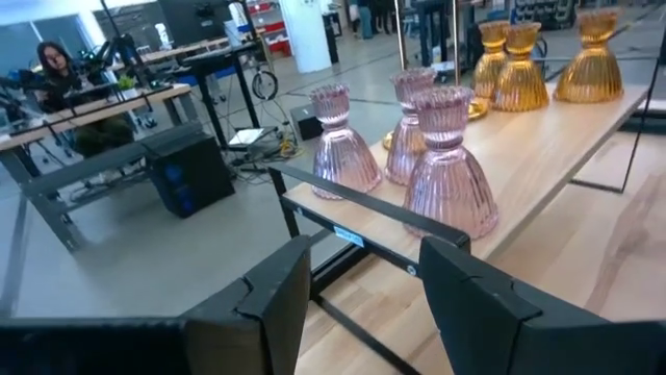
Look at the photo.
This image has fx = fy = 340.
1. What's the camera's distance to the raised shelf near (541, 146)?
A. 54 centimeters B. 31 centimeters
B. 31 centimeters
2. Estimate how far the spot at (408, 282) lies from the spot at (289, 105) in the physical scene.
A. 343 centimeters B. 167 centimeters
A. 343 centimeters
3. Could you work out the distance between the raised shelf near (541, 146) and the spot at (366, 129)?
A. 1133 centimeters B. 116 centimeters C. 247 centimeters D. 529 centimeters
C. 247 centimeters
4. Along the viewing direction, how far away is the spot at (408, 282)?
A. 9 centimeters B. 23 centimeters C. 35 centimeters D. 15 centimeters
C. 35 centimeters
5. Work out how far the spot at (289, 105) is from the camera's viewpoint.
A. 524 centimeters B. 765 centimeters C. 359 centimeters D. 246 centimeters
C. 359 centimeters
6. Camera-wise, the spot at (251, 124) or the spot at (35, 105), which is closer?
A. the spot at (251, 124) B. the spot at (35, 105)
B. the spot at (35, 105)
